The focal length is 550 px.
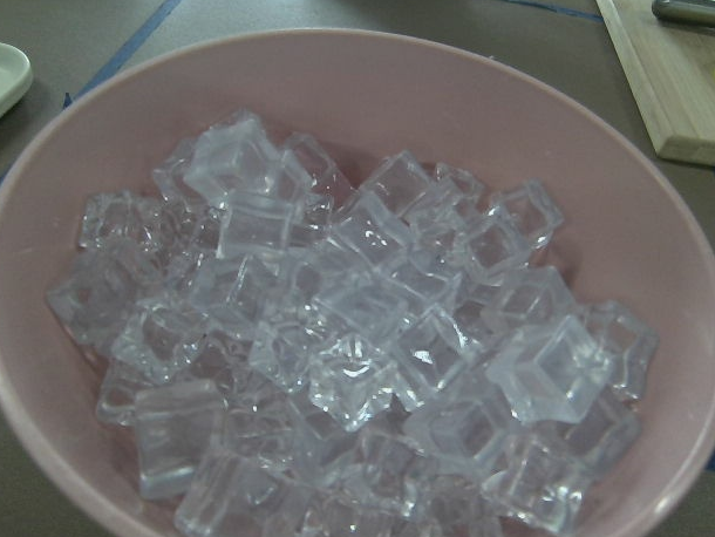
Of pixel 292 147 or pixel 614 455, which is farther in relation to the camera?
pixel 292 147

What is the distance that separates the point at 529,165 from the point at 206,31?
27.9cm

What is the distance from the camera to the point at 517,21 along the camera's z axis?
454 millimetres

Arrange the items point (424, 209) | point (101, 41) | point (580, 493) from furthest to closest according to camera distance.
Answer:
point (101, 41) → point (424, 209) → point (580, 493)

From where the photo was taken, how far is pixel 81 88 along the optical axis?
13.19 inches

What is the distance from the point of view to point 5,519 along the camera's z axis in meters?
0.181

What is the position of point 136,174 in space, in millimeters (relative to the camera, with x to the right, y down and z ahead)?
(-80, -34, 199)

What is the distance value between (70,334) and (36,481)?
7.4cm

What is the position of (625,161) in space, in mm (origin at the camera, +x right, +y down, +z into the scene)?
(94, -38, 191)

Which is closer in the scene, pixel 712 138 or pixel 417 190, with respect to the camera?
pixel 417 190

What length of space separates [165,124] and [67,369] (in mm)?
101

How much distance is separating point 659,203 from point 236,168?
146 mm

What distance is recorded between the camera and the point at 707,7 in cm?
43.2

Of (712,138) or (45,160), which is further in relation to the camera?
(712,138)

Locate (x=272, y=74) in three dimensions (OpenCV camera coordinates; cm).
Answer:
(-3.4, -7.8, 22.1)

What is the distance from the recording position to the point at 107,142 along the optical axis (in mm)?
186

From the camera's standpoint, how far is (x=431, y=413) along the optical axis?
0.508ft

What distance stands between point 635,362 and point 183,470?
13.1cm

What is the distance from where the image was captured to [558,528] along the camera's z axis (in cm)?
12.9

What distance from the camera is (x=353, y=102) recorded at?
0.762ft

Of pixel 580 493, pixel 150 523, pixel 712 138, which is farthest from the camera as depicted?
pixel 712 138

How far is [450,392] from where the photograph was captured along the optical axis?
0.160 metres
